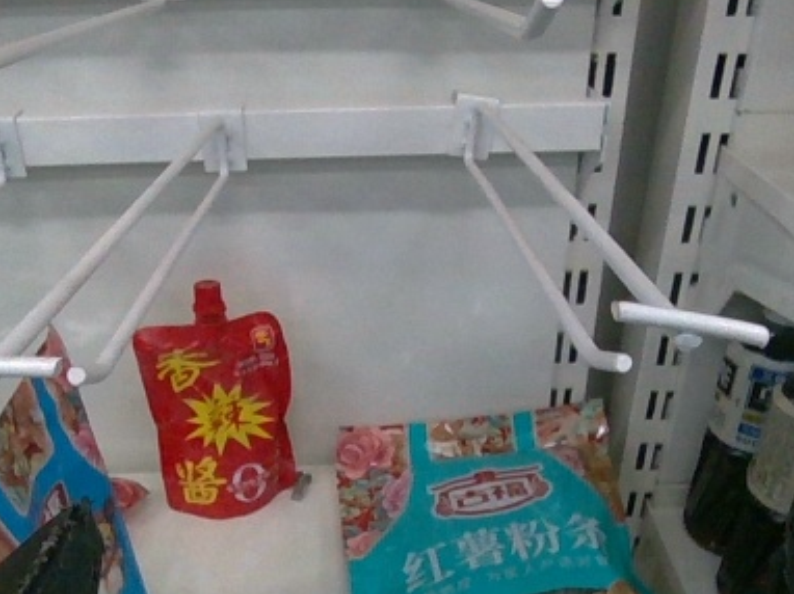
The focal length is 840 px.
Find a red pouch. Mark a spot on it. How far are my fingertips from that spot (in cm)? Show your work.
Where the fingertips would meet: pixel (436, 543), depth ~ 10.0 cm
Red pouch: pixel (213, 372), depth ~ 54.6 cm
Ahead = object depth - fingertip depth = 54.6 - 10.0 = 44.6 cm
Right of the fingertips ~ -10.7 cm
Down from the fingertips ~ -1.1 cm
Distance = sqrt(ahead**2 + right**2 + down**2) = sqrt(44.6**2 + (-10.7)**2 + (-1.1)**2) = 45.9 cm
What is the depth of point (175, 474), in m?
0.578
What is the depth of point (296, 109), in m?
0.481
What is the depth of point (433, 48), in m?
0.490
